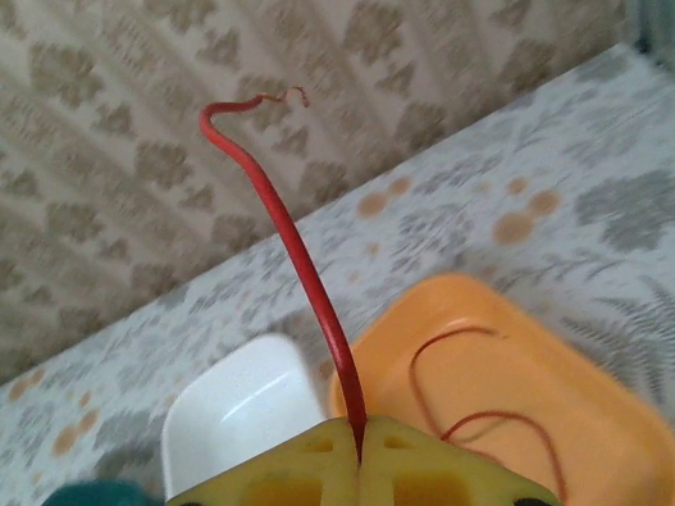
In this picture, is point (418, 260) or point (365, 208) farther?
point (365, 208)

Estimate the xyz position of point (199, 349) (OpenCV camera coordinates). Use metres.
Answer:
(-0.171, 0.119, 0.623)

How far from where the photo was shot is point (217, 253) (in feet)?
2.306

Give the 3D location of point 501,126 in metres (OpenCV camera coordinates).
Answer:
(0.192, -0.149, 0.579)

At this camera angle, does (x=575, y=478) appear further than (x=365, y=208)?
No

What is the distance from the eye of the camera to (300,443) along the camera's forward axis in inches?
3.16

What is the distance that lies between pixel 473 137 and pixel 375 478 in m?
0.572

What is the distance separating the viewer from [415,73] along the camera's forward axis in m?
0.564

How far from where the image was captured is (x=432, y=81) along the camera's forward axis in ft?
1.883

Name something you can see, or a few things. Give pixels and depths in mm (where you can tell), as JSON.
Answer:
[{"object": "long red cable", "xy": [304, 270]}, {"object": "orange tray", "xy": [579, 396], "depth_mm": 373}]

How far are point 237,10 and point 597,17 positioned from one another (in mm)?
399

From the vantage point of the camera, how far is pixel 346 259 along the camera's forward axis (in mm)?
584

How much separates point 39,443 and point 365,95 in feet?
2.044

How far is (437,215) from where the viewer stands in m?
0.554

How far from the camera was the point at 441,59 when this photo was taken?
1.830ft

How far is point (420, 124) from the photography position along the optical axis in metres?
0.614

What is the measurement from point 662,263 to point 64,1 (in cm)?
56.8

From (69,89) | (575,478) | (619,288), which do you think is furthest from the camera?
(69,89)
